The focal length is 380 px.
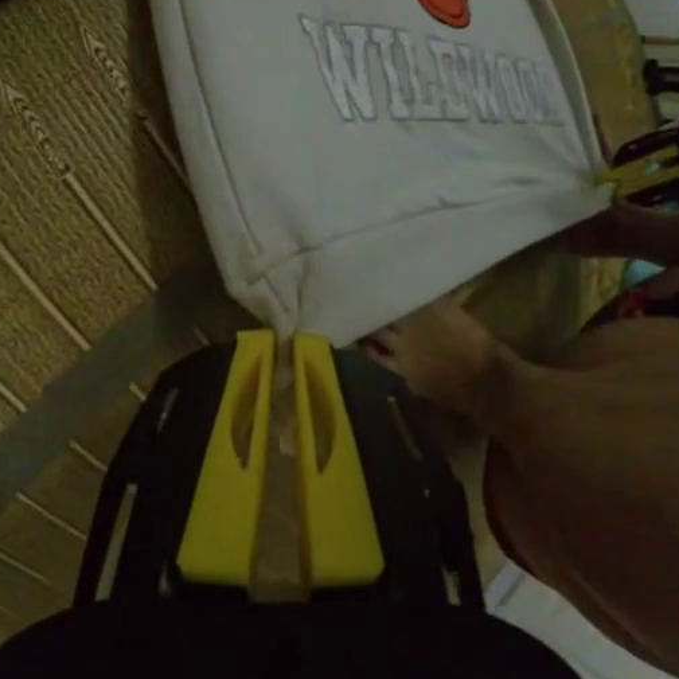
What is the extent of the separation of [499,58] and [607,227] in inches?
14.31

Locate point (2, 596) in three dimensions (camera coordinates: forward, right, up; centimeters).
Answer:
(16.1, -24.1, -18.8)

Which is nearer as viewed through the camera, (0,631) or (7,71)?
(7,71)

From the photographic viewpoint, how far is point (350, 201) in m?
0.255

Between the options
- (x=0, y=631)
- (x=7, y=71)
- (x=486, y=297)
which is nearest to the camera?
(x=7, y=71)

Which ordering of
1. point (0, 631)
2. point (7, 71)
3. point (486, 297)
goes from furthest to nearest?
point (486, 297) > point (0, 631) > point (7, 71)

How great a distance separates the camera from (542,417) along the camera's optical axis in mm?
264

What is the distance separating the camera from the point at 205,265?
0.214 metres

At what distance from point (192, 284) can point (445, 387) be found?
24.1cm

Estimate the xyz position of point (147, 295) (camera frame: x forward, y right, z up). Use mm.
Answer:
(196, -108, 27)

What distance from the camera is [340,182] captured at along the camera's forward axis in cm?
24.7

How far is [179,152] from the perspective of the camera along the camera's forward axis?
0.187m

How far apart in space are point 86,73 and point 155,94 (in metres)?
0.041

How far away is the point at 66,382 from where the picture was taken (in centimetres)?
17.6

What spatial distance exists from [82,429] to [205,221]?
0.144 m

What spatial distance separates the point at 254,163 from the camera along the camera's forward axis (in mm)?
208

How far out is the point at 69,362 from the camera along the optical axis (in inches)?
6.91

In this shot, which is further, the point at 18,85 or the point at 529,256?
the point at 529,256

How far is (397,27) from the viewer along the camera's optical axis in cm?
24.7

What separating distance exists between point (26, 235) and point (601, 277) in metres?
0.878

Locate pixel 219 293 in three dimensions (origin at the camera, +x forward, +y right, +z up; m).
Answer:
(0.225, -0.073, 0.029)

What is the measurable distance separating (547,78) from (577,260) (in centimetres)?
30.1

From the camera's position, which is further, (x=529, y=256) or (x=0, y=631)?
(x=529, y=256)
